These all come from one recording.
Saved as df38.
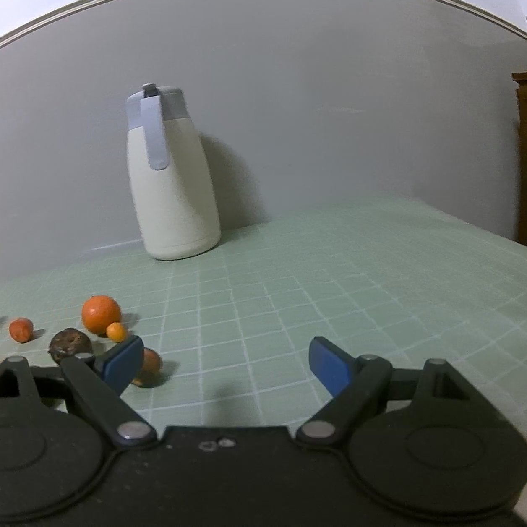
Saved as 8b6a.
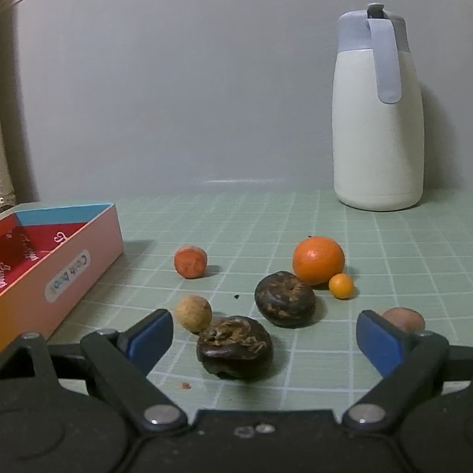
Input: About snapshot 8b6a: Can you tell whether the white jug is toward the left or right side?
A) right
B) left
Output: A)
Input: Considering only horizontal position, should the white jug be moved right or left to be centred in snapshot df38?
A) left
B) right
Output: B)
